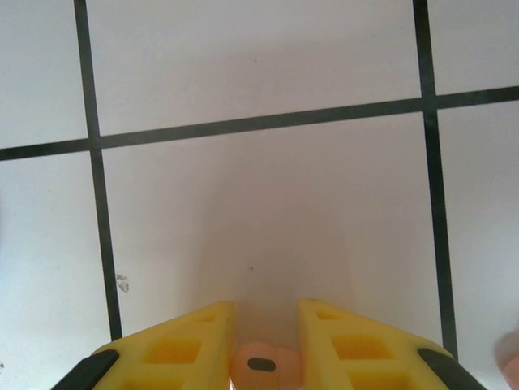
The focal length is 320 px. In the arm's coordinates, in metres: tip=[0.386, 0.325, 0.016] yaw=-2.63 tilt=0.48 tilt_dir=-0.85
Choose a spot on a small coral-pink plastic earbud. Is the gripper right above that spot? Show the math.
Small coral-pink plastic earbud: pixel (262, 365)
Spot straight below the gripper: (267, 313)
Offset right in the picture ≈ 0.000 m
Offset up in the picture ≈ -0.008 m
Picture right, in the arm's axes = (cos(yaw), sin(yaw)) = (cos(-2.63), sin(-2.63)) = (-0.872, -0.490)
Picture up, in the arm's axes = (-sin(yaw), cos(yaw)) = (0.490, -0.872)
Move = offset right * picture right + offset up * picture up = 0.000 * (-0.872, -0.490) + (-0.008) * (0.490, -0.872) = (-0.004, 0.007) m
New position = tip + move = (0.386, 0.325) + (-0.004, 0.007) = (0.382, 0.332) m
Distance to move = sqrt((-0.004)^2 + 0.007^2) = 0.008 m
Lined up (within 0.02 m)? 0.008 < 0.02, so yes
